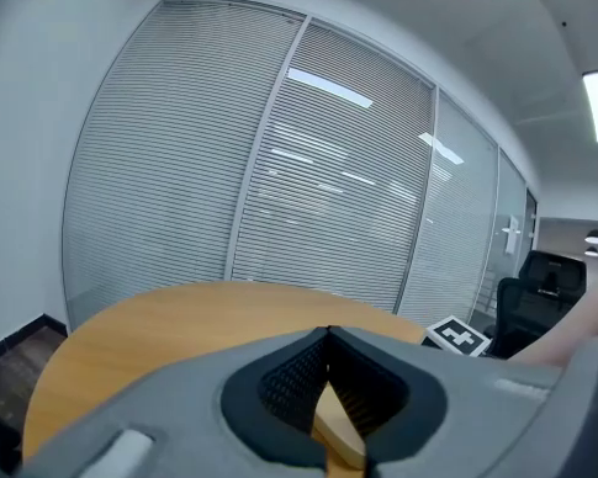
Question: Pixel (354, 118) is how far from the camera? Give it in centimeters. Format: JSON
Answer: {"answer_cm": 93.6}

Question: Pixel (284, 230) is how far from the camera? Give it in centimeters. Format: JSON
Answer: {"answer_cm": 95.2}

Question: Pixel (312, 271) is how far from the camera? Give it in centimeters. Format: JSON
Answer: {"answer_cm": 100.3}

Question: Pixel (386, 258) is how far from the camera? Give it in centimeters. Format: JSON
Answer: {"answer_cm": 107.7}

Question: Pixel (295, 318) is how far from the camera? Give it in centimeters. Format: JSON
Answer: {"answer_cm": 57.0}

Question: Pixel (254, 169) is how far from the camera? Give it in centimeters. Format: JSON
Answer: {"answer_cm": 89.2}

